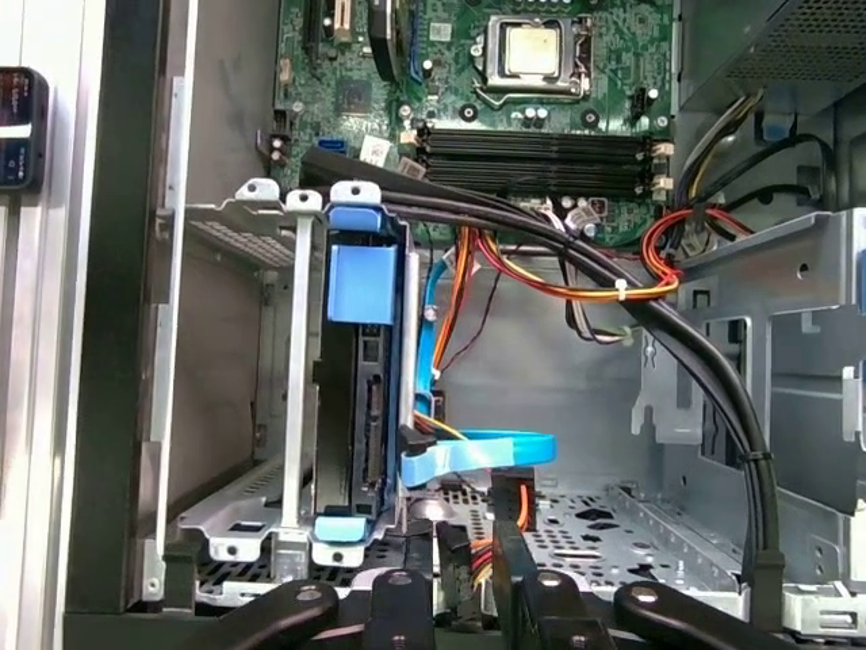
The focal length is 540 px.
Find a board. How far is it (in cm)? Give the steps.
Pixel: (332, 94)
Edges: (275, 93), (671, 93)
Size in pixels = 671 - 275 = 396 px
True size ≈ 24.4 cm
Distance from the camera = focal length * true size / size in pixels = 540 * 24.4 / 396 = 33.3 cm
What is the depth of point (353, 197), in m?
0.182
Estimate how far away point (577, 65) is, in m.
0.324
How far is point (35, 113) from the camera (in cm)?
33.3
